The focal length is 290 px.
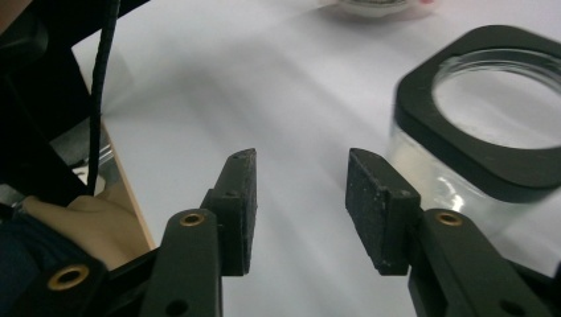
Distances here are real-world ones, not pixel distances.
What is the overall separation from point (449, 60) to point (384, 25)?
16.9cm

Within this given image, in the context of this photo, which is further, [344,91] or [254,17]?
[254,17]

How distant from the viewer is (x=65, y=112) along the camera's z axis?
1.114 m

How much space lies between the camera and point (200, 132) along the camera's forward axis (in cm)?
26.7

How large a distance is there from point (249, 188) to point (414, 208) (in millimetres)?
48

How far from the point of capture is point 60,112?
43.61 inches

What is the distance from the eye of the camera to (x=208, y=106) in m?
0.283

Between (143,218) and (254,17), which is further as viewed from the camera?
(254,17)

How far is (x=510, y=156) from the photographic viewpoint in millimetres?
104

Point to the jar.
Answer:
(483, 132)

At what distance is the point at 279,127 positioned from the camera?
0.810ft

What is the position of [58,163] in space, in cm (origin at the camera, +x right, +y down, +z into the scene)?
(-28.8, 0.7, 37.2)

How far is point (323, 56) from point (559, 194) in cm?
20.5

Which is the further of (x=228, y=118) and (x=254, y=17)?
(x=254, y=17)

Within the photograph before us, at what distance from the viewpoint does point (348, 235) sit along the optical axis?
18.6cm

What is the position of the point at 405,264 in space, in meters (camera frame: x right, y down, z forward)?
(0.033, 0.028, 0.074)

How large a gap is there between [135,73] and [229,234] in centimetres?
33.3

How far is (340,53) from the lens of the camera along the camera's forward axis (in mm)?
276
